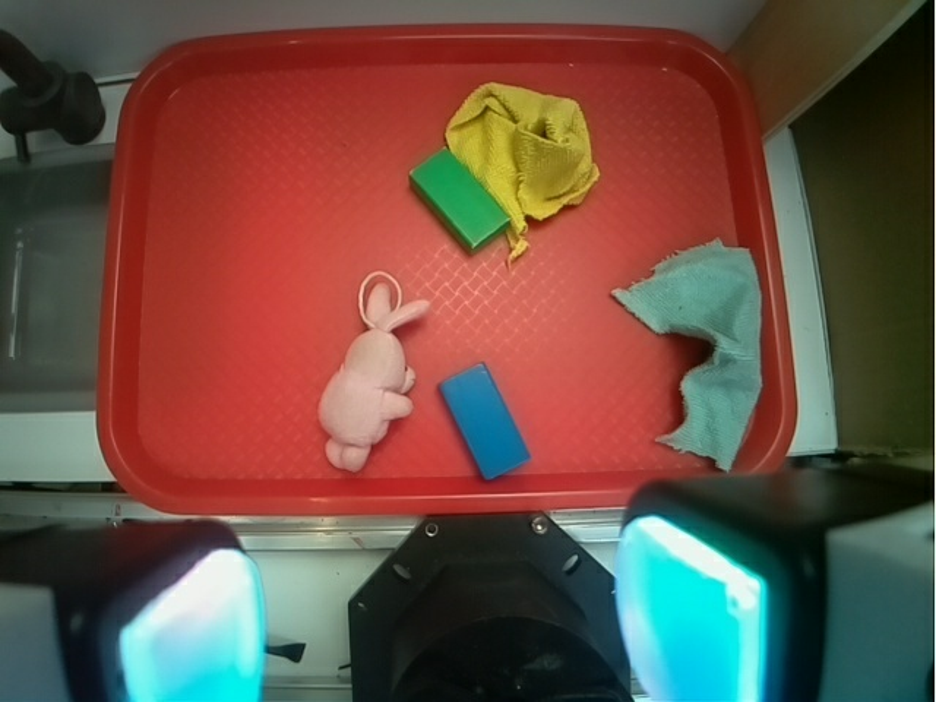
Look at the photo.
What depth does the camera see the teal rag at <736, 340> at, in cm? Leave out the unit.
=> 26
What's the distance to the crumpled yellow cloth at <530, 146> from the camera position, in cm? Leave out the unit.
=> 26
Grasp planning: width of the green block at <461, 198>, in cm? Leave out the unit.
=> 3
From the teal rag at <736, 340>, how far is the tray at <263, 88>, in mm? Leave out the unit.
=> 321
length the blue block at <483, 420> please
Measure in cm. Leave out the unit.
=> 6
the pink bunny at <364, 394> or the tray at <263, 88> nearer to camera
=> pink bunny
